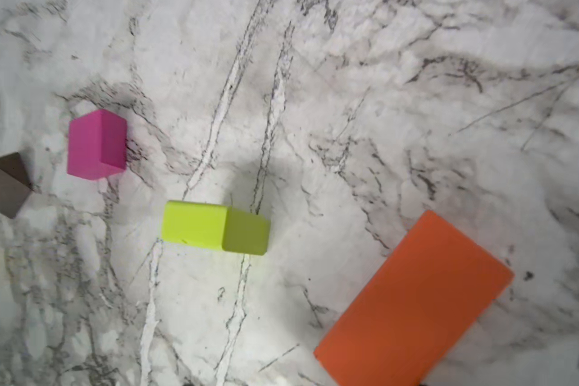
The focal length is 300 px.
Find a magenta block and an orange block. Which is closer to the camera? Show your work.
Magenta block: pixel (98, 131), depth ≈ 16.4 cm
Orange block: pixel (440, 279), depth ≈ 9.0 cm
Comparison: 9.0 < 16.4
Closer to the camera: orange block
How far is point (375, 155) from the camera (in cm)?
11.8
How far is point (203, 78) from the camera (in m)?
0.158
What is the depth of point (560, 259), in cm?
9.2
